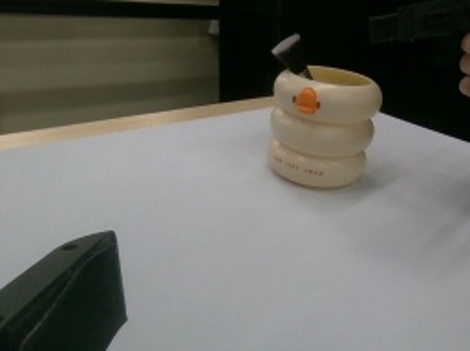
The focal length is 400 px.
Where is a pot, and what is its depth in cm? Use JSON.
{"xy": [324, 123], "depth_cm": 35.1}
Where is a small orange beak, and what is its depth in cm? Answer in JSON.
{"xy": [306, 101], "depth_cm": 34.0}
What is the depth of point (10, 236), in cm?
27.2
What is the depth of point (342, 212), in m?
0.35
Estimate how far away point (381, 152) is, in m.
0.49
